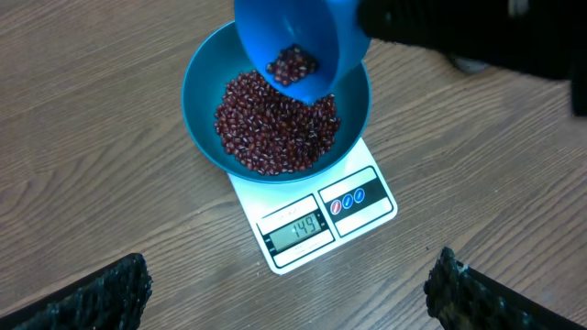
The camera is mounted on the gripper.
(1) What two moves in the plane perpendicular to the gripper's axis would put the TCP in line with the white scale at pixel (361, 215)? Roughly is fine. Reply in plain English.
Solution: The sideways and vertical offset from the gripper's axis to the white scale at pixel (361, 215) is 73 millimetres right and 119 millimetres down.
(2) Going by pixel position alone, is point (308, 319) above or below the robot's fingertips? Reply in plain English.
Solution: In the picture, point (308, 319) is below the robot's fingertips.
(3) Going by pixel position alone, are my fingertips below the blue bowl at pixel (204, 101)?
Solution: Yes.
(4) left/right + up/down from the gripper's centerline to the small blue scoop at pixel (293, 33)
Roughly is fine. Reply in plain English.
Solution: Aiming the tool tip at the small blue scoop at pixel (293, 33) without moving forward requires 0 millimetres right and 64 millimetres up.
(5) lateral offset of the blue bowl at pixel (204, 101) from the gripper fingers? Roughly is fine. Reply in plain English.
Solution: Seen from the wrist camera, the blue bowl at pixel (204, 101) is offset from the fingertips by 90 millimetres left.
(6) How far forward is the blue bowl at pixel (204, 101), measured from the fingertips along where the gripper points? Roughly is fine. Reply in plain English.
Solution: Looking down the gripper's axis, the fingertips are behind the blue bowl at pixel (204, 101) by 223 millimetres.
